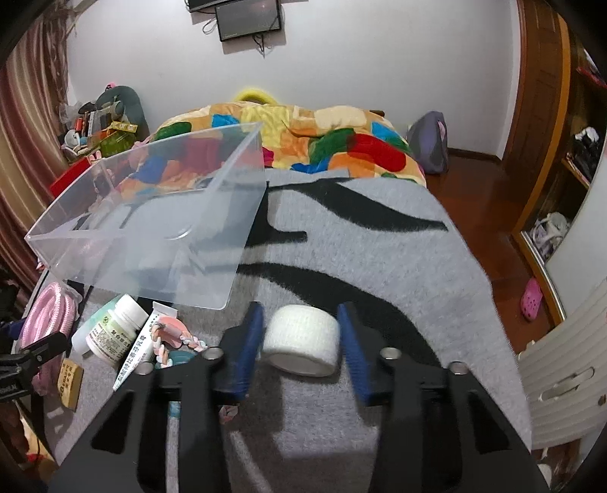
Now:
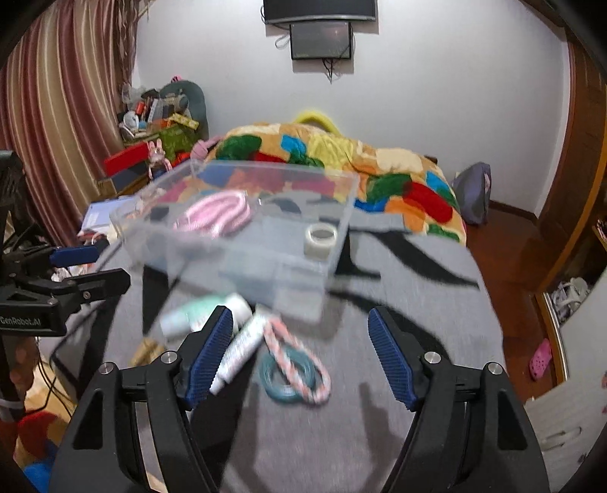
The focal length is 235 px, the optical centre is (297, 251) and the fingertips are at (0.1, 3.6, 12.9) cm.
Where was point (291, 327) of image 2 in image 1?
[192, 321]
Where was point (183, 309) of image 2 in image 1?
[89, 321]
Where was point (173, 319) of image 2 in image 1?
[80, 333]
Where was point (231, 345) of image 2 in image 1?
[128, 355]
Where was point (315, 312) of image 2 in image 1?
[220, 297]
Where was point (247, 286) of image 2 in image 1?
[146, 281]
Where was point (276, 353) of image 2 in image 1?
[161, 359]
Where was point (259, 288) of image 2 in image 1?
[156, 281]
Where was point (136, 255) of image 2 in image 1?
[59, 271]
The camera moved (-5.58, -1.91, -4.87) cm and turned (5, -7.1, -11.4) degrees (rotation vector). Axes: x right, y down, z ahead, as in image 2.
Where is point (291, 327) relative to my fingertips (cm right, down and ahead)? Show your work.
Match in image 1: (192, 321)
Lens distortion: too large to triangulate
Depth ≈ 19.5 cm
Right of the camera ≈ -0.5 cm
Down from the camera ≈ 6.5 cm
Offset = (right, down, depth) − fingertips = (-0.5, 6.5, 19.5) − (0.1, 3.6, 12.9) = (-0.6, 2.9, 6.6) cm
Is that point where the fingertips would close? no
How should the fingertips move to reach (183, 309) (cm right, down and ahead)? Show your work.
Match in image 1: (89, 321)
Lens distortion: too large to triangulate
Depth ≈ 19.3 cm
Right of the camera ≈ -10.5 cm
Down from the camera ≈ 5.3 cm
Offset = (right, down, depth) − fingertips = (-10.5, 5.3, 19.3) − (0.1, 3.6, 12.9) = (-10.6, 1.7, 6.4) cm
Is that point where the fingertips would close? no
